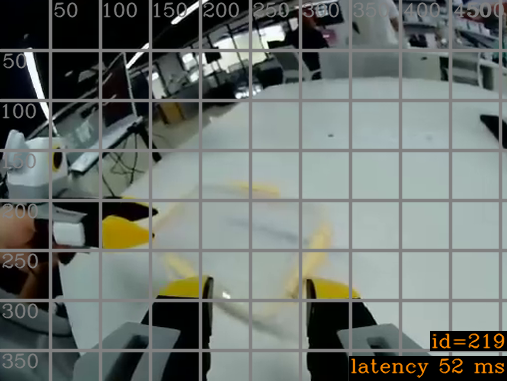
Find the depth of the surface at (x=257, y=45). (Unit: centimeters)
approximately 432.0 centimeters
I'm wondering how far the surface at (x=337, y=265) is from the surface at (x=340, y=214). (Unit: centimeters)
approximately 7.1 centimeters
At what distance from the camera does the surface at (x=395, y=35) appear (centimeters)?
approximately 141.7 centimeters
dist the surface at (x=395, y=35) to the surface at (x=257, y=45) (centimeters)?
approximately 375.6 centimeters
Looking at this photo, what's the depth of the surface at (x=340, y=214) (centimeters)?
approximately 24.3 centimeters
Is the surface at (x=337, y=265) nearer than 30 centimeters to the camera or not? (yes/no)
yes
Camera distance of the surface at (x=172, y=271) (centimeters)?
approximately 25.3 centimeters
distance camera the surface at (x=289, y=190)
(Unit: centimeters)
approximately 31.3 centimeters
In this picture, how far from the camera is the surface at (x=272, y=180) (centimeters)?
approximately 34.5 centimeters
